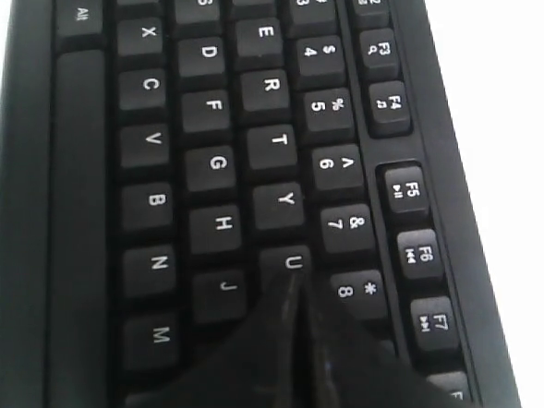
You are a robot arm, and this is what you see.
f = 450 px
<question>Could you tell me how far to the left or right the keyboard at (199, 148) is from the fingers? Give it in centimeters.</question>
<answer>left 3.0</answer>
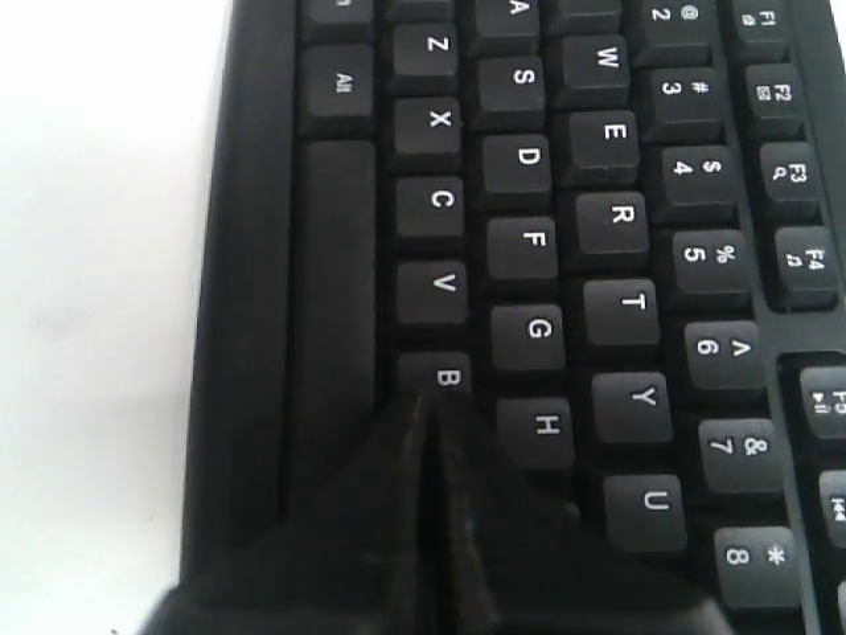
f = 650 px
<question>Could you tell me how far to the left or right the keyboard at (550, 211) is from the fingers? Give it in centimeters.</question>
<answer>right 2.7</answer>
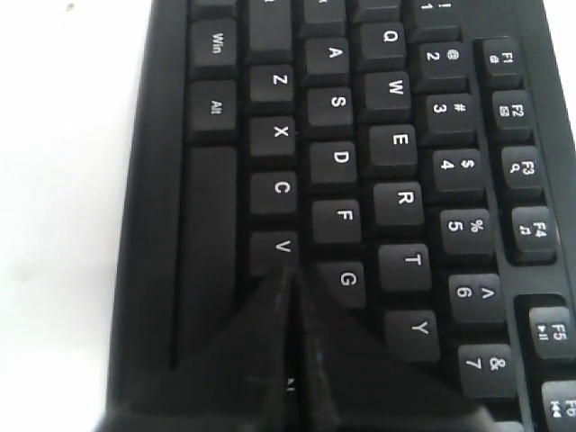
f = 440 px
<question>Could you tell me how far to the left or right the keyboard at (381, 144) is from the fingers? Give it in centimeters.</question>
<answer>right 2.9</answer>
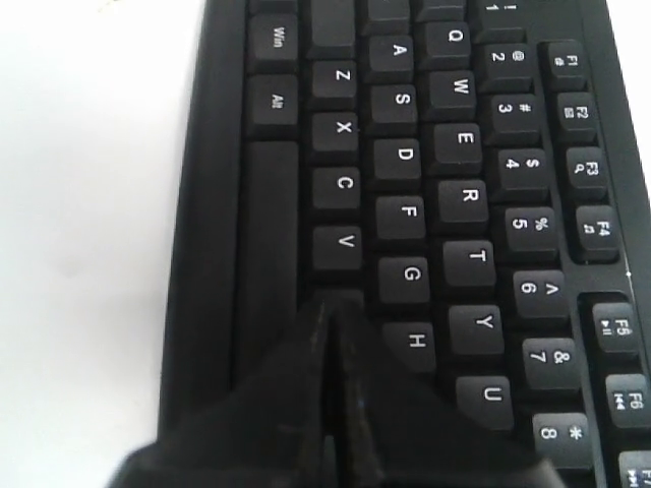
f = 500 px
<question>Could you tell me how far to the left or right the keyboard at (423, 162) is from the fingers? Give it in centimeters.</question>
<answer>right 3.1</answer>
